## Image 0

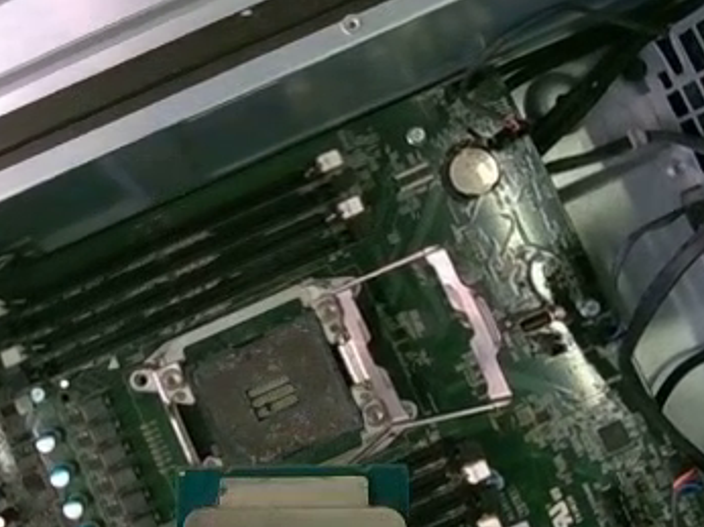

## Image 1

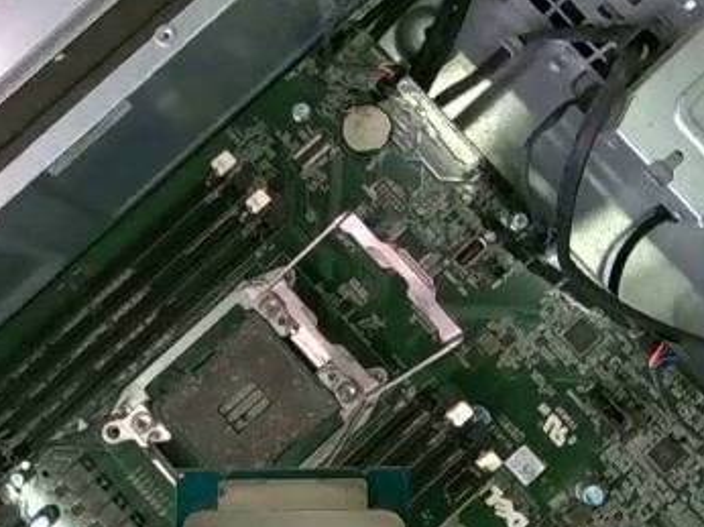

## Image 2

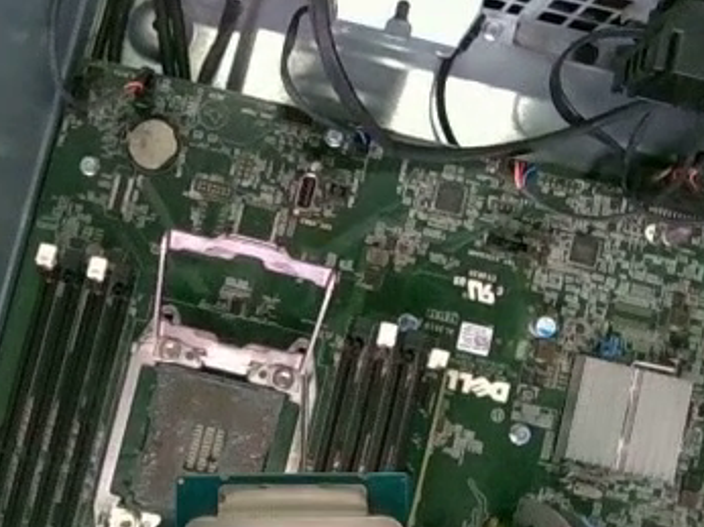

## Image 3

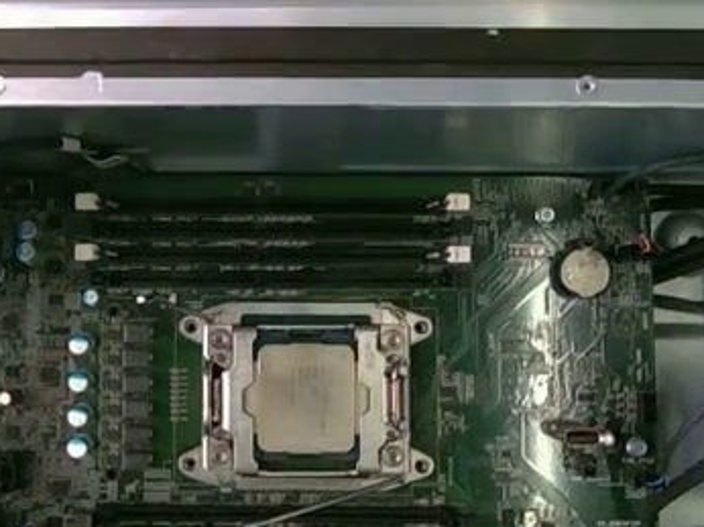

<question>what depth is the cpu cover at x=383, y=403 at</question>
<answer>Around 12.9 inches</answer>
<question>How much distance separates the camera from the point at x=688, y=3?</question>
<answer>Around 14.9 inches</answer>
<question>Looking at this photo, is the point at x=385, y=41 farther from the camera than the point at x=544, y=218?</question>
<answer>No</answer>
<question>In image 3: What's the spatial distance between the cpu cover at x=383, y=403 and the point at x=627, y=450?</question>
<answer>Around 4.0 inches</answer>
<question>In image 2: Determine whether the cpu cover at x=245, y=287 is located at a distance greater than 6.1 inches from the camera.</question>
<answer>Yes</answer>
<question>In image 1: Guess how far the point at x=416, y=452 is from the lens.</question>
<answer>Around 13.0 inches</answer>
